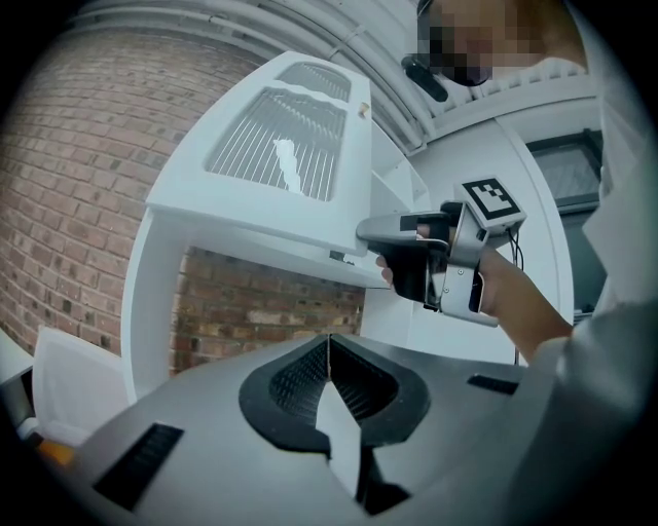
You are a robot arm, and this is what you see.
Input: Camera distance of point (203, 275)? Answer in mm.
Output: About 391 millimetres.
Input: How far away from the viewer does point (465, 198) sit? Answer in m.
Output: About 0.121 metres.
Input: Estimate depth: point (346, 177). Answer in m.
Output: About 0.211 metres.
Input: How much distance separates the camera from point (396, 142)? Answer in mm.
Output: About 1113 millimetres.
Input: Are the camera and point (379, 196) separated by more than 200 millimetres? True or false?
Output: True.
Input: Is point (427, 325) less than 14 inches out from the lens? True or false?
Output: False.
